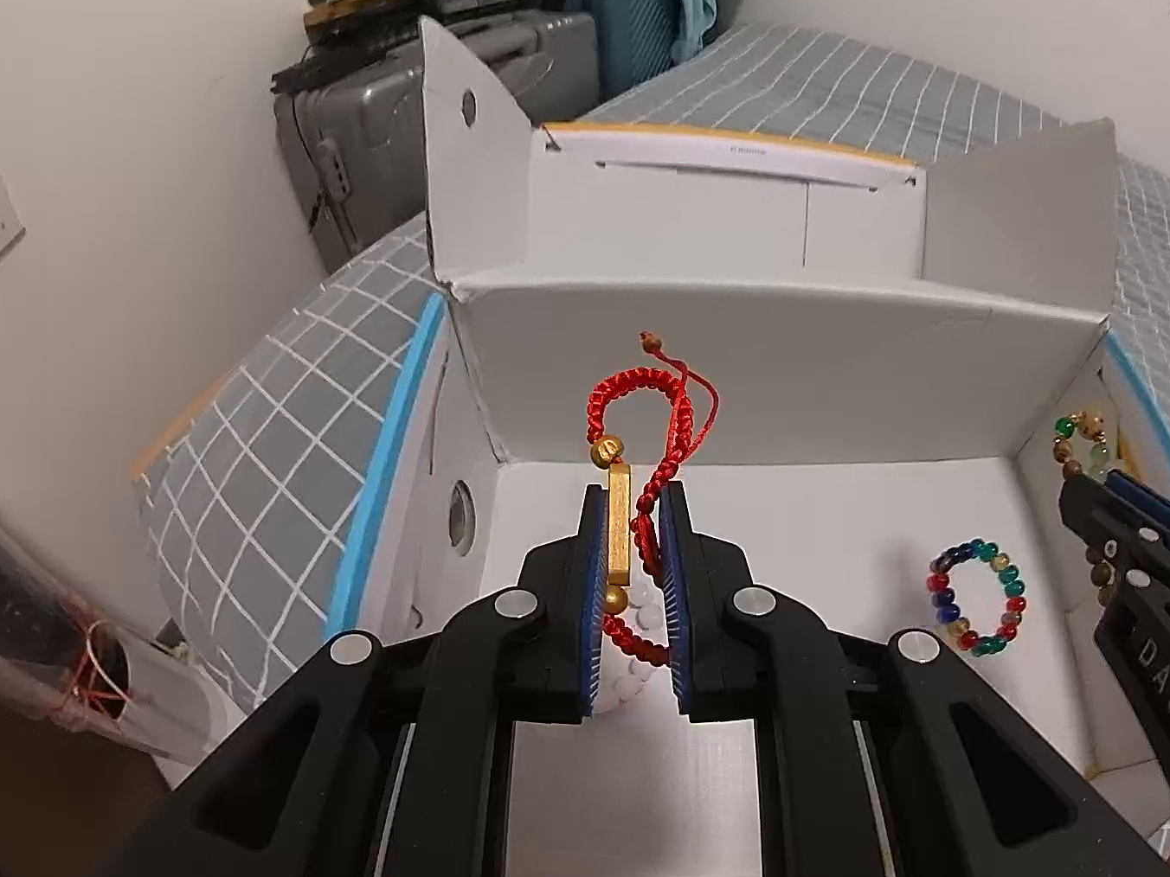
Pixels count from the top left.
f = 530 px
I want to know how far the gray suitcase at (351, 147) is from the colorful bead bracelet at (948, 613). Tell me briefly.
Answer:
approx 26 inches
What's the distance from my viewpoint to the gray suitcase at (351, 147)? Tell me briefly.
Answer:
That's 20 inches.
